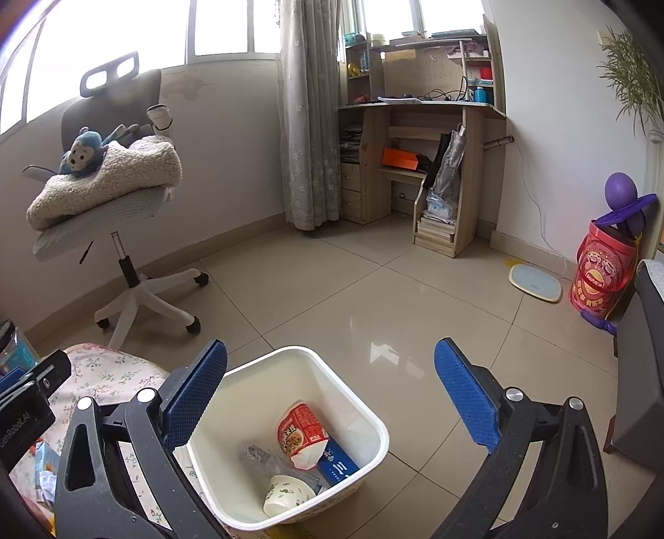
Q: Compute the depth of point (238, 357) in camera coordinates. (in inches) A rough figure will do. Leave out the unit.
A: 27
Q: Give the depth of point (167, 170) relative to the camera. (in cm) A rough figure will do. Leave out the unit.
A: 50
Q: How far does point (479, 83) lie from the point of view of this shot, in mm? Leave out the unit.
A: 835
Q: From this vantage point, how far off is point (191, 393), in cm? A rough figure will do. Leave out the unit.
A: 7
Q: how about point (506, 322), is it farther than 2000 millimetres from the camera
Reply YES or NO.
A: NO.
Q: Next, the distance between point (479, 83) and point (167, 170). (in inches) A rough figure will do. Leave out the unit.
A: 53
